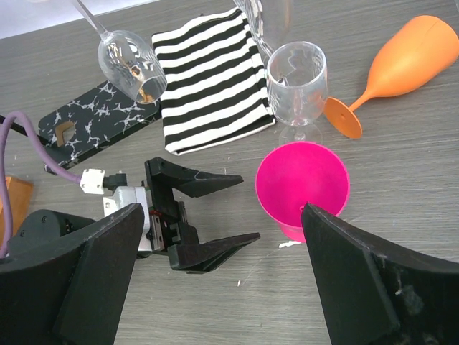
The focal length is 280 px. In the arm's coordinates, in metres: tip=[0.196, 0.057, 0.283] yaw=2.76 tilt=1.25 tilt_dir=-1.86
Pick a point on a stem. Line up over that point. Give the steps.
Stem: pixel (99, 25)
Where the gripper would land: (276, 255)
Gap right in the image ≈ -0.159 m
Gap up in the image ≈ 0.232 m
Image right, in the arm's axes = (cos(yaw), sin(yaw)) = (cos(2.76), sin(2.76)) = (-0.928, 0.372)
Image up, in the arm's axes = (-sin(yaw), cos(yaw)) = (-0.372, -0.928)
Move = gap right × image right + gap up × image up = -0.159 × (-0.928, 0.372) + 0.232 × (-0.372, -0.928) = (0.061, -0.274) m
New position = tip + move = (0.196, 0.057) + (0.061, -0.274) = (0.257, -0.217) m
Distance to move = √(0.061² + (-0.274)²) = 0.281 m
Lined up before moving (within 0.02 m)? 0.281 ≥ 0.02, so no
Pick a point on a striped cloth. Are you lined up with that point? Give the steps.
Striped cloth: pixel (214, 100)
Where the gripper would land: (276, 255)
Gap right in the image ≈ -0.093 m
Gap up in the image ≈ 0.267 m
Image right, in the arm's axes = (cos(yaw), sin(yaw)) = (cos(2.76), sin(2.76)) = (-0.928, 0.372)
Image up, in the arm's axes = (-sin(yaw), cos(yaw)) = (-0.372, -0.928)
Move = gap right × image right + gap up × image up = -0.093 × (-0.928, 0.372) + 0.267 × (-0.372, -0.928) = (-0.013, -0.282) m
New position = tip + move = (0.196, 0.057) + (-0.013, -0.282) = (0.183, -0.225) m
Distance to move = √((-0.013)² + (-0.282)²) = 0.282 m
Lined up (within 0.02 m)? 0.282 ≥ 0.02, so no
